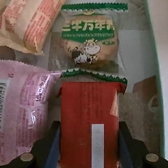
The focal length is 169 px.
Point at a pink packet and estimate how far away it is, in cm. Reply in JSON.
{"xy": [21, 107], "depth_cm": 11.2}
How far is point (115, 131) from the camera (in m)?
0.11
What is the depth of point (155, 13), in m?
0.15
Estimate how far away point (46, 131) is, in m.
0.13
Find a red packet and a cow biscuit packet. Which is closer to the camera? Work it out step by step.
Red packet: pixel (91, 123), depth ≈ 11.0 cm
Cow biscuit packet: pixel (89, 41), depth ≈ 13.6 cm
Comparison: 11.0 < 13.6
Closer: red packet
